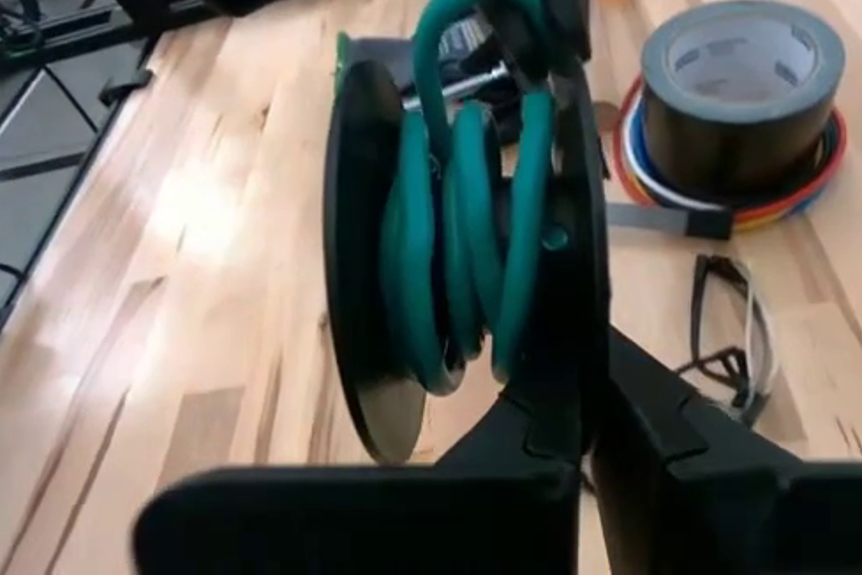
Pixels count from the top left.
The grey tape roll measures 0.095 m across.
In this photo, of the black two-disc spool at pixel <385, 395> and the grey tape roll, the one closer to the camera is the black two-disc spool.
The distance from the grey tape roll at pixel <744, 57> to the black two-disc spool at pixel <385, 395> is 0.337 m.
